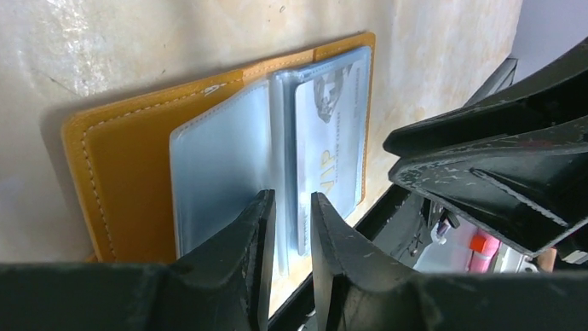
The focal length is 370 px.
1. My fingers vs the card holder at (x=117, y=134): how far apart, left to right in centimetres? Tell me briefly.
4.6 cm to the left, more or less.
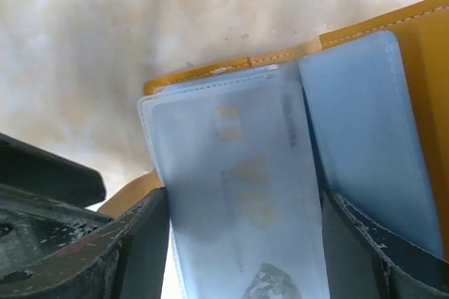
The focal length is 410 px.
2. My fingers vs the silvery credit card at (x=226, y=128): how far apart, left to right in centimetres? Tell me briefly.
0.7 cm to the left, more or less.
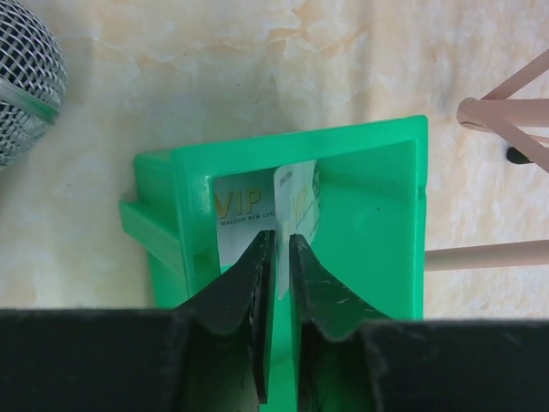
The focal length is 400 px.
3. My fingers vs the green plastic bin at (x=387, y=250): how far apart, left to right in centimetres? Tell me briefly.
5.4 cm to the right, more or less.
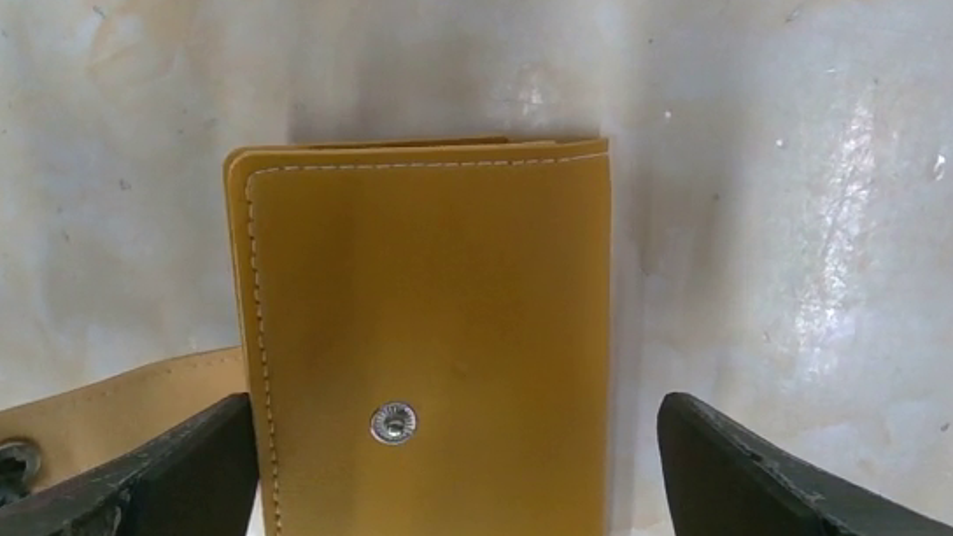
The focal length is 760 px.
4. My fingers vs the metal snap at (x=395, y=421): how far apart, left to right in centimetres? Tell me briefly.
1.2 cm to the left, more or less.
